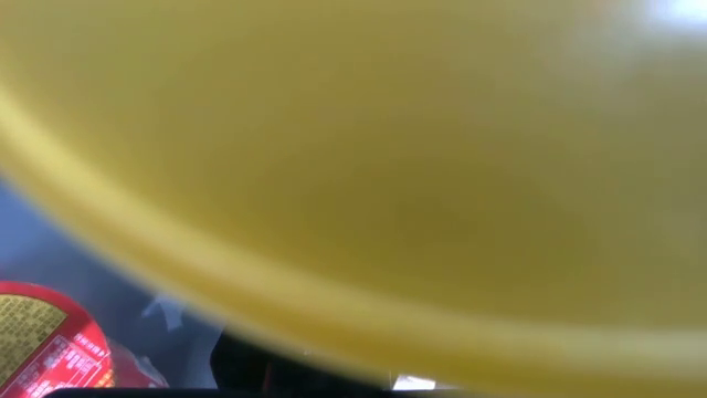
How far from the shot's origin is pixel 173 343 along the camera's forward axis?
0.200m

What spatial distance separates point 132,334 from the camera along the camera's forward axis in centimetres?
19.9

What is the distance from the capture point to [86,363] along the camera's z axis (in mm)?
113

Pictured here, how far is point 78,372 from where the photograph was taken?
0.112 m

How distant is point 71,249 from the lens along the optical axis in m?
0.207

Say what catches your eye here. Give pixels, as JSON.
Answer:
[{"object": "yellow lid", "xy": [420, 166]}]

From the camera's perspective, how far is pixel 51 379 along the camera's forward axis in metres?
0.109

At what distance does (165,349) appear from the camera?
0.650 ft
